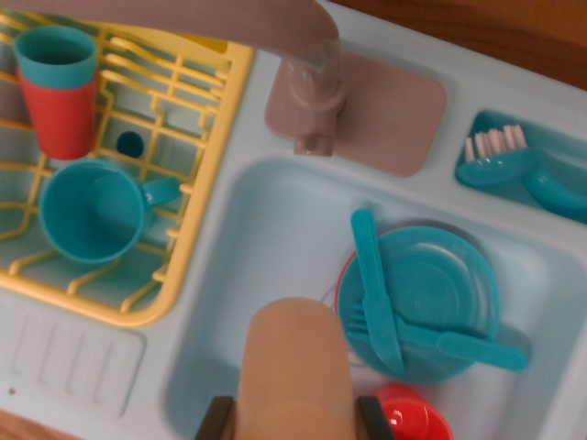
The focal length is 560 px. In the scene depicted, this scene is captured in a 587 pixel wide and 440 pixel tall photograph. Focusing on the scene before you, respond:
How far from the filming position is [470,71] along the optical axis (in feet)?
0.947

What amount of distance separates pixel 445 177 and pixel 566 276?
98 millimetres

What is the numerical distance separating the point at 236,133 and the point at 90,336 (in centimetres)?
14.0

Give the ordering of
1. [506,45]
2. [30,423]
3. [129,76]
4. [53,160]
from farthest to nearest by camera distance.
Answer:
1. [30,423]
2. [506,45]
3. [53,160]
4. [129,76]

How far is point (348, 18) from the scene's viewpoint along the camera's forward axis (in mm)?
290

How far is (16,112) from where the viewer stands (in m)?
0.334

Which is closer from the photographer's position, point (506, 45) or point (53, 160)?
point (53, 160)

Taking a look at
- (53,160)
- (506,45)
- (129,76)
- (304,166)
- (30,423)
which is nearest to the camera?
(304,166)

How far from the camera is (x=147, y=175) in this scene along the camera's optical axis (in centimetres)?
36.1

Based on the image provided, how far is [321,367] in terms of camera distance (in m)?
0.138

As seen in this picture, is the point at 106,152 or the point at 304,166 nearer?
the point at 304,166

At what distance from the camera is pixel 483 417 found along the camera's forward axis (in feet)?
1.192

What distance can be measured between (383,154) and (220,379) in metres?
0.190

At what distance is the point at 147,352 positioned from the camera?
31.4 cm

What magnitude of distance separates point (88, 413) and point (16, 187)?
0.492ft

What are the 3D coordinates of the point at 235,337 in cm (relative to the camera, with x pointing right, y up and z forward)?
(-4.1, -7.5, 37.1)

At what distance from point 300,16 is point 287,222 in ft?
0.710

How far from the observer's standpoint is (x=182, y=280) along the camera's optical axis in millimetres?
304

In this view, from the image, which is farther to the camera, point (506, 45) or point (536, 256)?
point (506, 45)

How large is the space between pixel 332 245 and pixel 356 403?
22.1 centimetres

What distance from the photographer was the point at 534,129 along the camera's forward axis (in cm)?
30.0

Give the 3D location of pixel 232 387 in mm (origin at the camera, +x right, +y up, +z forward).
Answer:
(-42, -107, 371)

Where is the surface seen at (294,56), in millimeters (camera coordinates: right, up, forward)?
(-1, 47, 157)
